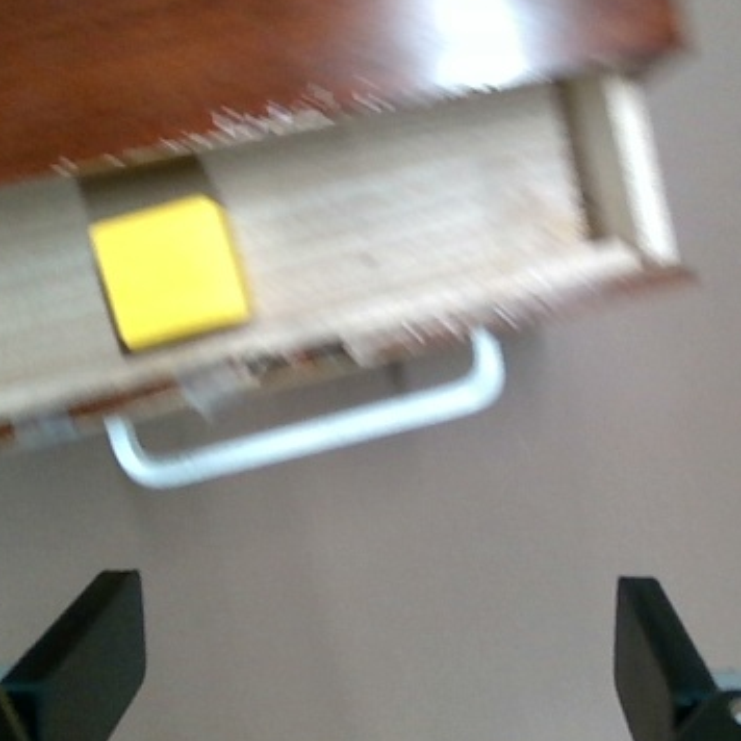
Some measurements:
How far do the arm's fingertips sit from the handle? A rough figure will do. about 179 mm
How far do the arm's fingertips sit from the yellow block? A rough figure will do. about 199 mm
